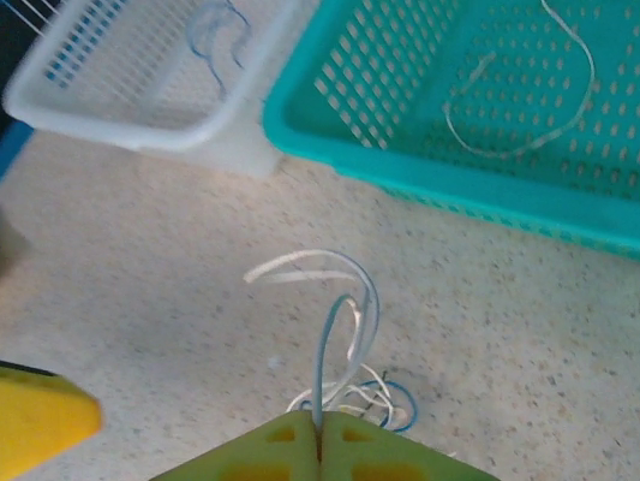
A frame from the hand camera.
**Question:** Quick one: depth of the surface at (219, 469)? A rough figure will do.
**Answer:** About 7 cm from the camera.

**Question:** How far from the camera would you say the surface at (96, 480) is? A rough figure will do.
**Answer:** Approximately 32 cm.

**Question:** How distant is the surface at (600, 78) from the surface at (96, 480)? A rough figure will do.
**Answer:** It comes to 43 cm.

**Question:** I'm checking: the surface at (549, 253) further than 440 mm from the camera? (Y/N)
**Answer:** N

